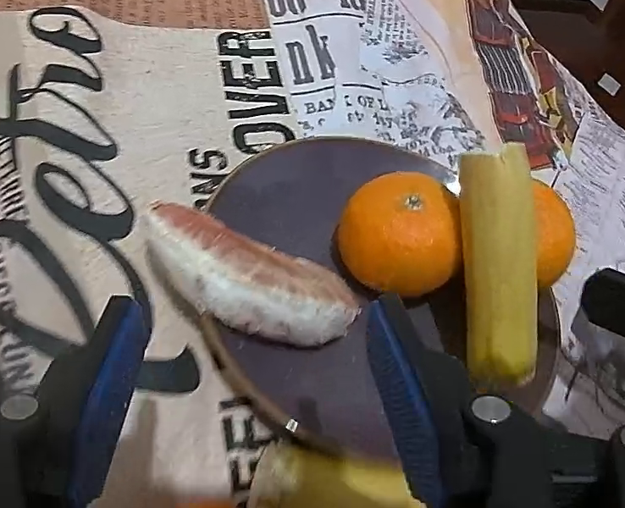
Q: Taking 20 cm as the threshold, is the surface at (89,430) beyond it from the camera? True or false?
A: false
Q: Taking 16 cm as the threshold, is the surface at (344,278) beyond it from the camera? True or false?
A: true
Q: Taking 10 cm as the threshold, is the surface at (243,274) beyond it from the camera? True or false?
A: true
Q: Taking 300 cm as the threshold, is the surface at (556,32) beyond it from the camera? True or false?
A: false
